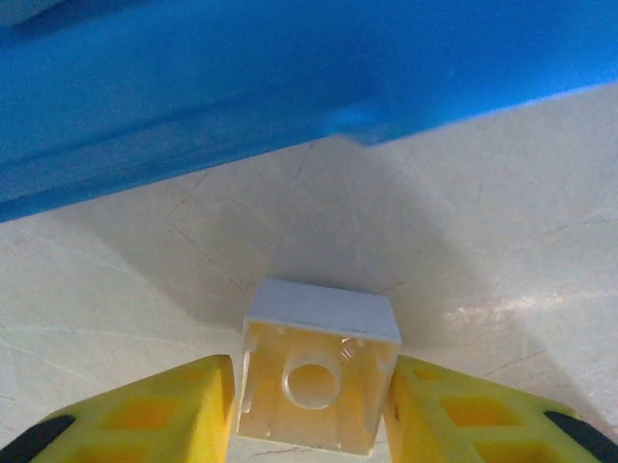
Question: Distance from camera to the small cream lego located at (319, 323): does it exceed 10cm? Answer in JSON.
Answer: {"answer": false}

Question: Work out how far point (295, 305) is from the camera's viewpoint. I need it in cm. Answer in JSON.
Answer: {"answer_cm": 8.7}

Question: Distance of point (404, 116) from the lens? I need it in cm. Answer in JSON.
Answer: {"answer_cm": 8.2}

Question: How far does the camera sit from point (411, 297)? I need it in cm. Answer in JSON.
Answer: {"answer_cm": 9.7}

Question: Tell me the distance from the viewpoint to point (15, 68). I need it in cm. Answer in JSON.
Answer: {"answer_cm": 8.2}

